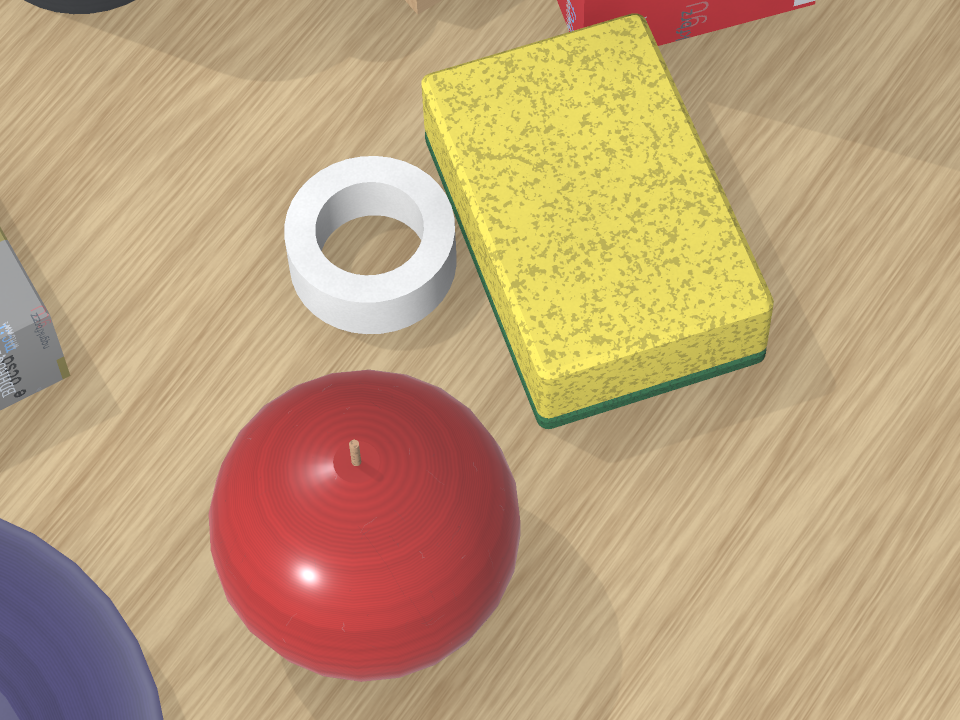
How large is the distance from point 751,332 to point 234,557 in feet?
0.550

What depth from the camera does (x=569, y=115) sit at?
78.0cm

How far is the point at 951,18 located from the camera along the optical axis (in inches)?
32.88

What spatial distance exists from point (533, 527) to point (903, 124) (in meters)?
0.177

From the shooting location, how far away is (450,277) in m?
0.789

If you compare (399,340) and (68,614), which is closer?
(68,614)

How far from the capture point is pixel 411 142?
817mm

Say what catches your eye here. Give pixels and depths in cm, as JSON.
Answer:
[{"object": "sponge", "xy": [595, 220], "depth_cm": 76.3}]

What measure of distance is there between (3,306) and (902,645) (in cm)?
26.9

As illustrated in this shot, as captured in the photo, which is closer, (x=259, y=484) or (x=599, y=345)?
(x=259, y=484)

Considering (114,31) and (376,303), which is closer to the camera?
(376,303)

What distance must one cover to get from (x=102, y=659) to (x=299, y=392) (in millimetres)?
93

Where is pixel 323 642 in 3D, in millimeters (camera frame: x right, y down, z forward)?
(-40, 73, 686)

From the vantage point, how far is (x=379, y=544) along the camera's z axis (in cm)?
67.5

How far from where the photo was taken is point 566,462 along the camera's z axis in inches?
30.11

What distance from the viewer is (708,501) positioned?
0.758 meters

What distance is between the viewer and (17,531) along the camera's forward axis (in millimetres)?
738

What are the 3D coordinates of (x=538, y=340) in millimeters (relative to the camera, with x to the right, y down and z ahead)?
(16, -5, 745)
